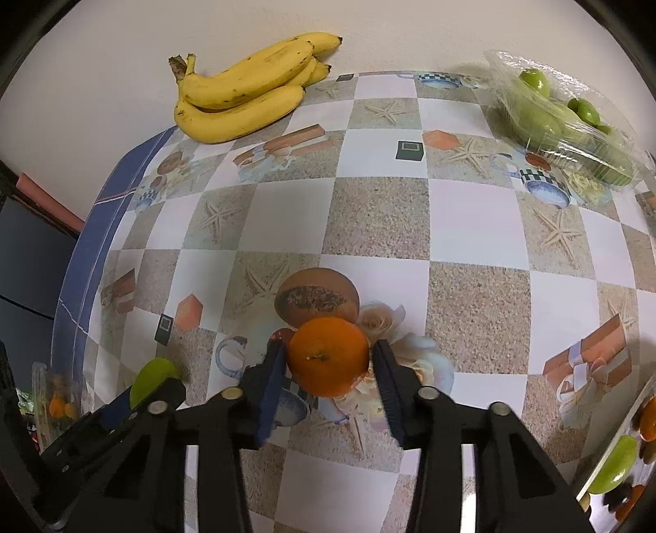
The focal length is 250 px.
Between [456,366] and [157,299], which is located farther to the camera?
[157,299]

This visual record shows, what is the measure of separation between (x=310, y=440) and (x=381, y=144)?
211 mm

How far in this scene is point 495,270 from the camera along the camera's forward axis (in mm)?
122

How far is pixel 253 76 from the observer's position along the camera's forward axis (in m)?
0.18

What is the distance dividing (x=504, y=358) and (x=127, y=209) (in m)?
0.44

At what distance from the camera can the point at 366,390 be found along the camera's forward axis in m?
0.12

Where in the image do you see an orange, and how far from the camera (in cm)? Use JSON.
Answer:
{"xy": [328, 361], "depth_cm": 10.4}

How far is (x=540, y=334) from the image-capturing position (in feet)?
0.34

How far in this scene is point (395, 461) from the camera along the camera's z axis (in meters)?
0.11

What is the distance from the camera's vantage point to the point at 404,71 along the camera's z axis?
21.2cm

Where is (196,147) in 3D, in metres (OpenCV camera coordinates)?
(-0.168, -0.173, 0.258)

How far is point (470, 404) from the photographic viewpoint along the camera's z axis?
105 mm

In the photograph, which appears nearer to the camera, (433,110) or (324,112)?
(433,110)

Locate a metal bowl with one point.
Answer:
(603, 455)

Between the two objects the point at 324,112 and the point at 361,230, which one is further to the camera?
the point at 324,112

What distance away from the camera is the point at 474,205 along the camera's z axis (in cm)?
13.7

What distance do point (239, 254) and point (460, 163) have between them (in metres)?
0.17

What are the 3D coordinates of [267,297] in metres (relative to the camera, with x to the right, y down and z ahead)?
(-0.037, 0.010, 0.157)

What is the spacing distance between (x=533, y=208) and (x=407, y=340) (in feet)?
0.42
